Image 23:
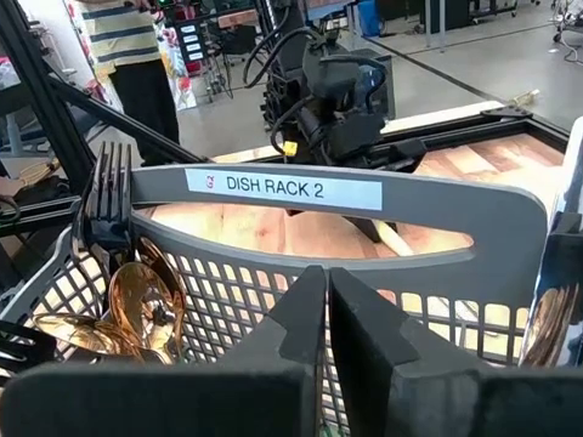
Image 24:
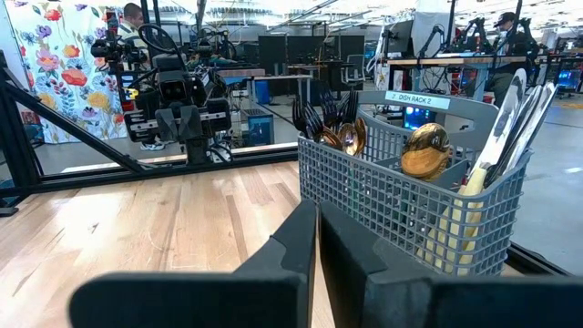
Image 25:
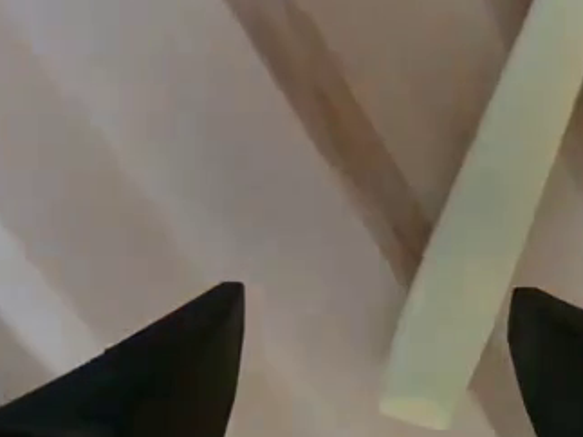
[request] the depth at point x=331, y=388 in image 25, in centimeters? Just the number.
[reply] 15.8
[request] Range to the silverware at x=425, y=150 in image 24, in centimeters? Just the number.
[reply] 29.4
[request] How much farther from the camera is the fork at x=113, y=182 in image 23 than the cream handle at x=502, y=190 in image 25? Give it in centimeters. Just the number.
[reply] 11.4
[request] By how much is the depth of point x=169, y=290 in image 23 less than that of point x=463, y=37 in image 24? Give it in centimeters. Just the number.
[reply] 274.5
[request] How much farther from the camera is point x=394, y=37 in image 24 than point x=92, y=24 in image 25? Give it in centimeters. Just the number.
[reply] 377.4
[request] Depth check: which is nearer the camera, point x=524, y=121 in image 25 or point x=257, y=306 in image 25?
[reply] point x=524, y=121 in image 25
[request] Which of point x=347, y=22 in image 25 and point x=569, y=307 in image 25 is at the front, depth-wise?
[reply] point x=569, y=307 in image 25
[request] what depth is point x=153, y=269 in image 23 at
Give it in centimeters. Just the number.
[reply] 23.3
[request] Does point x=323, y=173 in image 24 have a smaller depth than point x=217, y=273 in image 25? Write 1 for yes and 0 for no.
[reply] 0
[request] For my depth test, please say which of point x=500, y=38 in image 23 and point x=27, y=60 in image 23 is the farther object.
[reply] point x=500, y=38 in image 23
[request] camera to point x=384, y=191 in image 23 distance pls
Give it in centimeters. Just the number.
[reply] 15.0
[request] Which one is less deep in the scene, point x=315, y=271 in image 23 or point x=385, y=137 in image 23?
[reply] point x=315, y=271 in image 23
